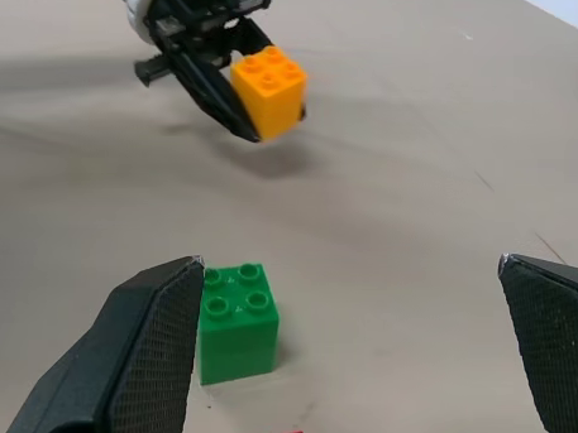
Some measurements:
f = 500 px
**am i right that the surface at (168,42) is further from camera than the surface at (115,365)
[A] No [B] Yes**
B

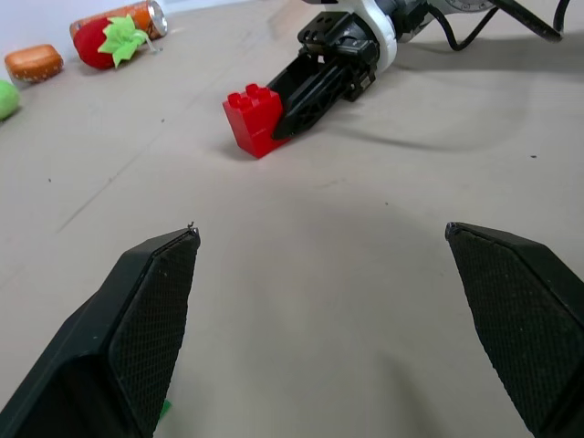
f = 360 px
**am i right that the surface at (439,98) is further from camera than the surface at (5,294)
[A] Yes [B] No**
A

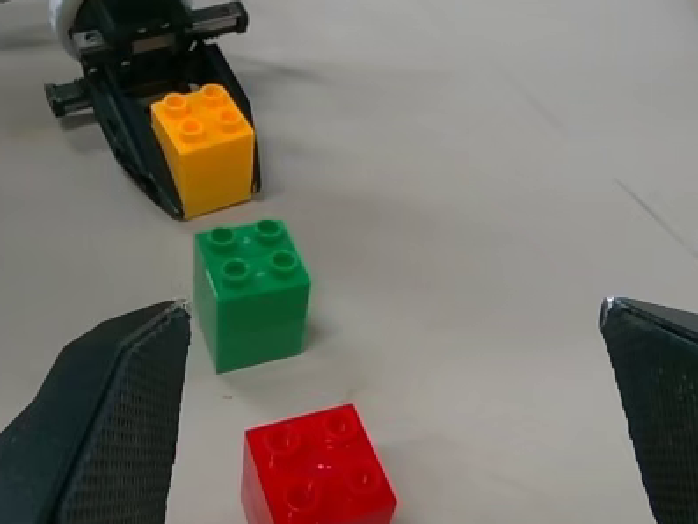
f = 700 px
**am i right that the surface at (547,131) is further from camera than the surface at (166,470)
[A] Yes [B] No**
A

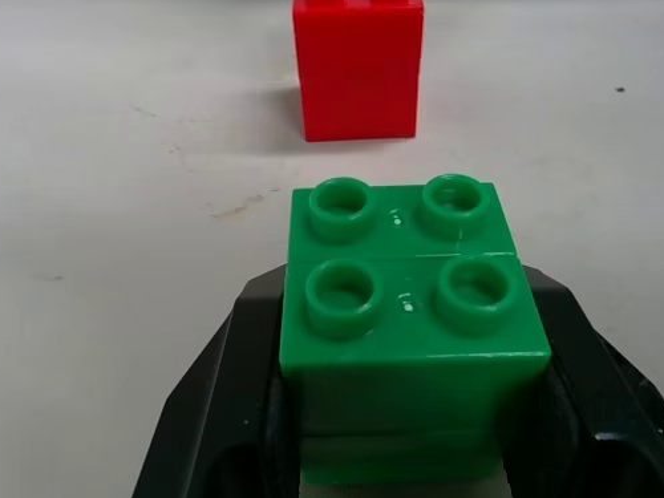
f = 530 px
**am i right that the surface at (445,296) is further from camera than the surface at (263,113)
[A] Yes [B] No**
B

